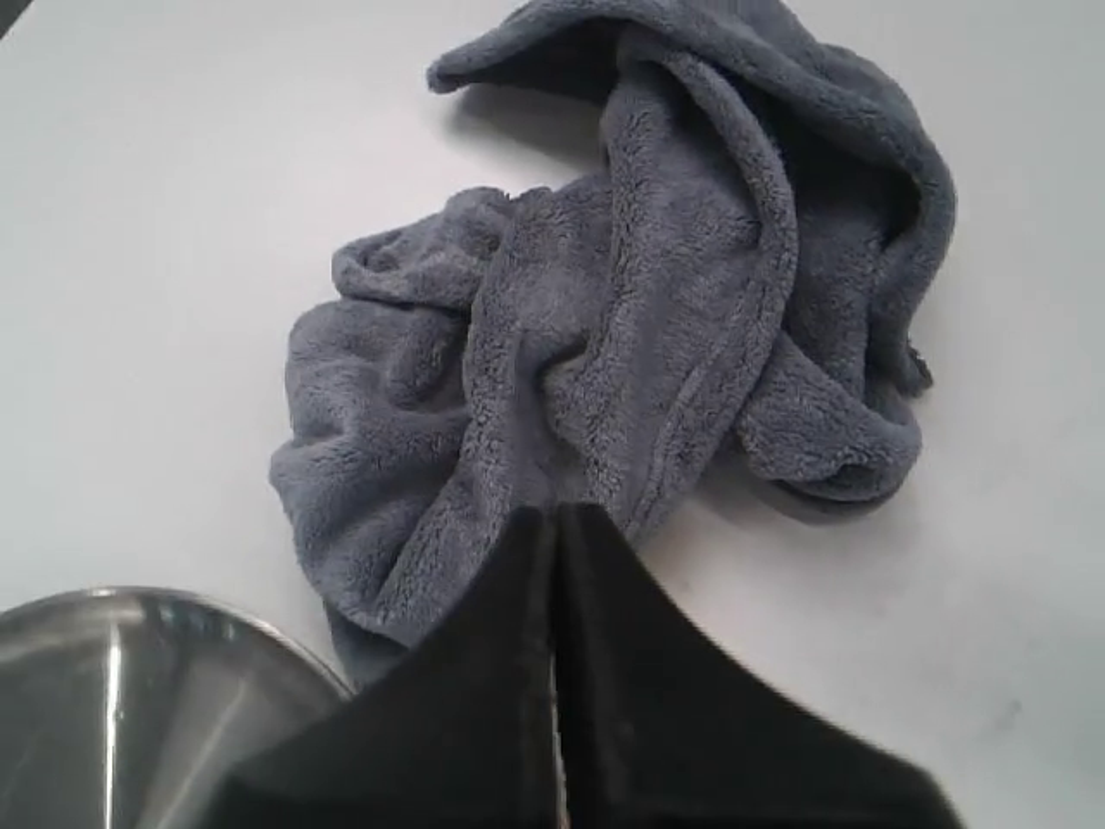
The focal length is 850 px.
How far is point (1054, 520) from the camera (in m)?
0.342
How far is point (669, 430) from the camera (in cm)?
28.6
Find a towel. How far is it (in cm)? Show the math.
Position in the image: (543, 346)
Opposite edges: (287, 381), (948, 174)
Apparent size = √((948 - 287)² + (381 - 174)²) = 693 px
Physical size ≈ 23.3 cm
Depth = focal length × physical size / apparent size = 850 × 23.3 / 693 = 28.6 cm
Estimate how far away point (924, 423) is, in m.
0.354
